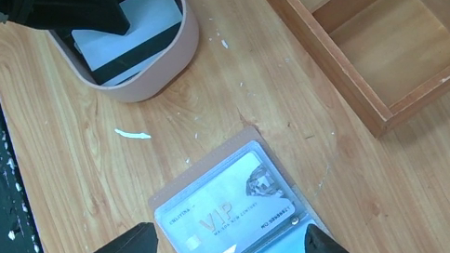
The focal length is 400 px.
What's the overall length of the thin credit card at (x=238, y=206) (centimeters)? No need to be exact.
9 centimeters.
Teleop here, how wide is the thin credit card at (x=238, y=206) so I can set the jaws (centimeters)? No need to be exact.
6 centimeters.
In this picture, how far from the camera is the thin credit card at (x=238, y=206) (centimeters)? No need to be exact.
29 centimeters.
